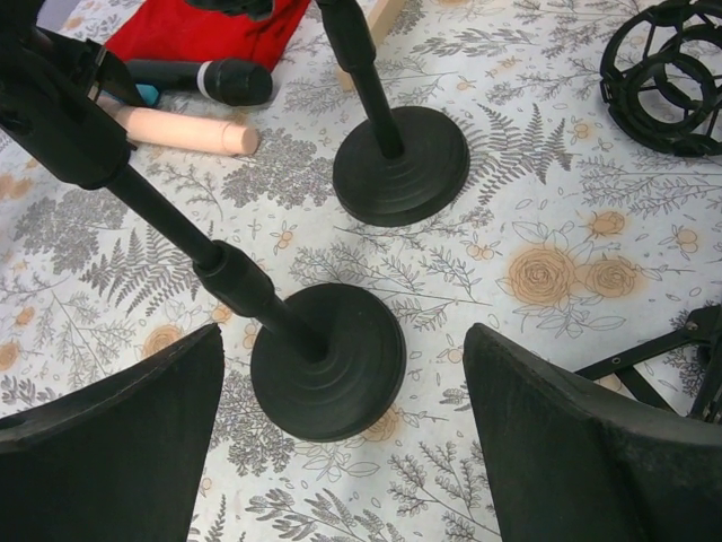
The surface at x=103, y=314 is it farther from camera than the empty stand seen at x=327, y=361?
Yes
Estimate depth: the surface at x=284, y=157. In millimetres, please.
~441 millimetres
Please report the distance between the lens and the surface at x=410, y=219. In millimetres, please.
~364 millimetres
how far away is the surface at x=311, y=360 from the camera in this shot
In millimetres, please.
~316 millimetres
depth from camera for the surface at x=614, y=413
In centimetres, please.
~7.9 centimetres
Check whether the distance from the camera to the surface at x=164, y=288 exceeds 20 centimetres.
Yes
